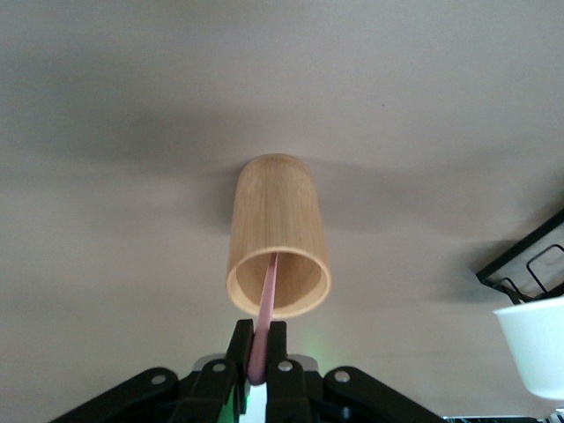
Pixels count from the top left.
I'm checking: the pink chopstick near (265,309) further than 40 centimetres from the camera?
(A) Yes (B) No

(B) No

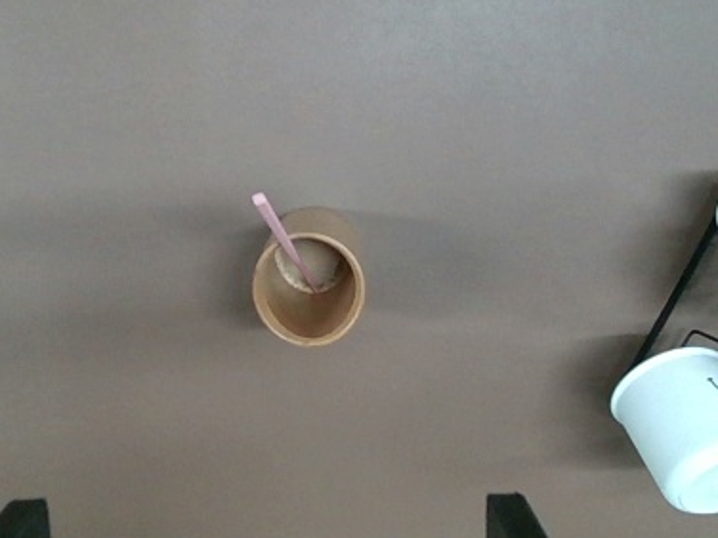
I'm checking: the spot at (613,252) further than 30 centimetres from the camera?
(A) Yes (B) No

(A) Yes

